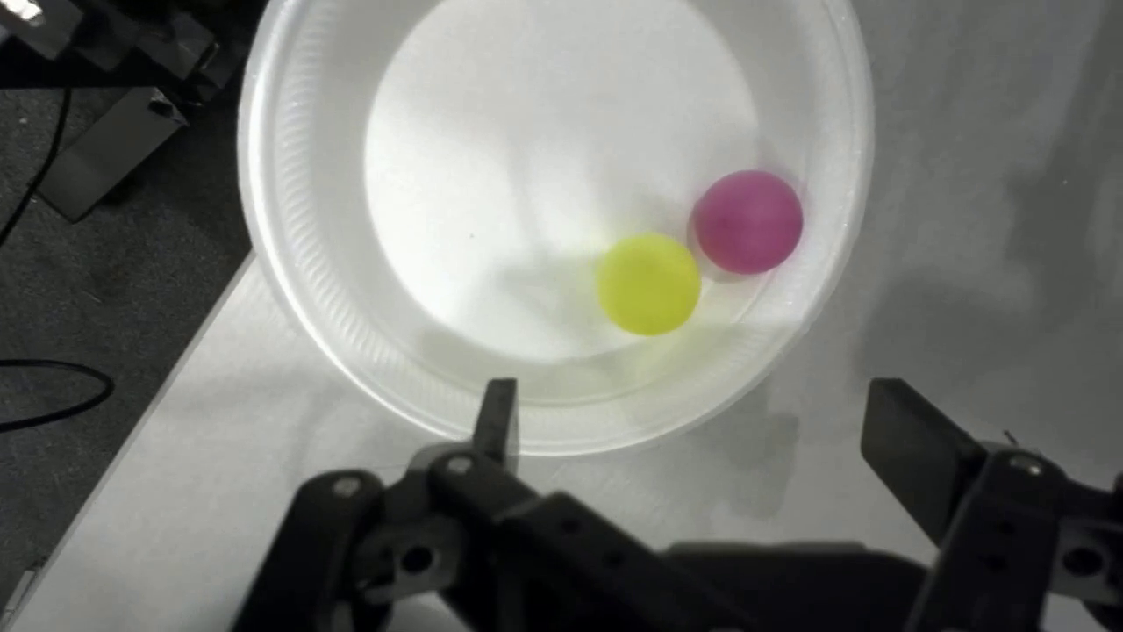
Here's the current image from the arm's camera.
<question>If the gripper fingers can only open to 3 cm, is the purple ball too wide to fit between them? Return a boolean.</question>
<answer>true</answer>
<question>If the robot picked up the purple ball, would it need to carry it left or right to reach the white plate seen at column 544, row 96?</question>
<answer>left</answer>
<question>On screen, is the white plate seen at column 544, row 96 positioned down or up compared with the purple ball?</question>
<answer>up</answer>
